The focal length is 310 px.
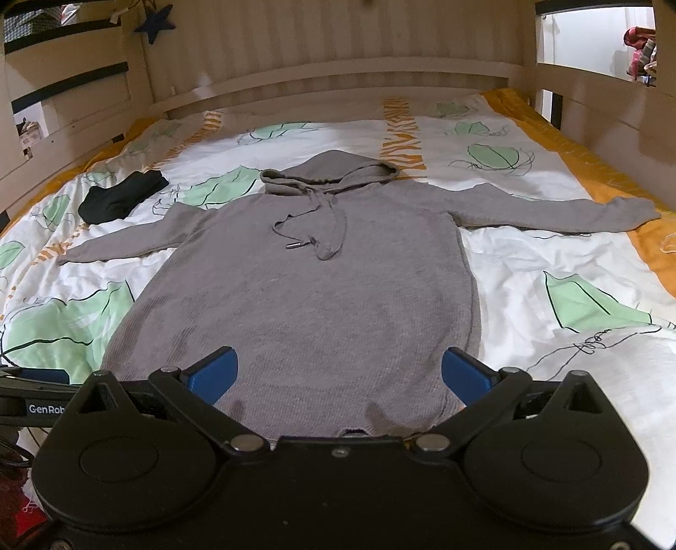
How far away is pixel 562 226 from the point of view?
1.256 feet

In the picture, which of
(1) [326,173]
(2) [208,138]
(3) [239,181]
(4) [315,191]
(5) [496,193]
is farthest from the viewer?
(2) [208,138]

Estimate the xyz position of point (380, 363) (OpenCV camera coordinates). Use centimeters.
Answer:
(3.3, 7.4, 26.3)

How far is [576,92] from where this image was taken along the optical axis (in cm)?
63.7

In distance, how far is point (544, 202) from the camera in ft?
1.506

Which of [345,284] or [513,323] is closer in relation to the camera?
[513,323]

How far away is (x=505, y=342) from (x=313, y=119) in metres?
1.064

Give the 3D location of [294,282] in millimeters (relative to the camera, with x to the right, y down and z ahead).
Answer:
(-55, 6, 364)

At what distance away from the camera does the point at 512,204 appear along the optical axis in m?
0.445

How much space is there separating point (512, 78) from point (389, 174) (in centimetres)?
99.9

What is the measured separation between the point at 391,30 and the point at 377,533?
4.839 ft

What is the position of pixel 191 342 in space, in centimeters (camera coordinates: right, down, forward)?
(-16.0, 6.9, 30.4)

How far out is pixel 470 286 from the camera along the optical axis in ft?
1.017

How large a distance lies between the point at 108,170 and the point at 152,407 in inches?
48.98

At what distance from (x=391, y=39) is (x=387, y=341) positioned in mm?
1325

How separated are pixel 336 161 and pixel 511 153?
41.2cm

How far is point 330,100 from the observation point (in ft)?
3.964

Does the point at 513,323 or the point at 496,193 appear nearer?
the point at 513,323

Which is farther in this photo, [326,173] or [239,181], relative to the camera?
[239,181]

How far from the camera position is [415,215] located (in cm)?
45.2

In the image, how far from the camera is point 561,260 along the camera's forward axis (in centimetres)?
33.5

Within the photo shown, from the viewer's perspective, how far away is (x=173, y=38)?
42.58 inches

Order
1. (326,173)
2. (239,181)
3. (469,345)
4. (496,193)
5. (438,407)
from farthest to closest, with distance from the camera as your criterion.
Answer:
1. (239,181)
2. (326,173)
3. (496,193)
4. (469,345)
5. (438,407)
